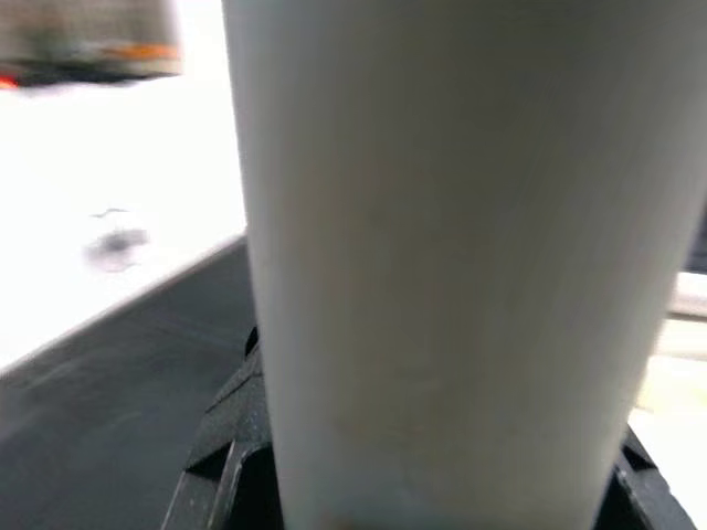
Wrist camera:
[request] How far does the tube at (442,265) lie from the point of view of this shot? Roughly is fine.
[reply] 42 mm
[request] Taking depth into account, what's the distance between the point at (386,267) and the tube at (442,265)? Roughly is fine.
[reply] 5 mm
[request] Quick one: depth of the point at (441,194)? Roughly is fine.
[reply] 40 mm
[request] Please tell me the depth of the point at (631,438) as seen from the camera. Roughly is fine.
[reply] 68 mm
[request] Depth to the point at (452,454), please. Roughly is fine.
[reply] 51 mm
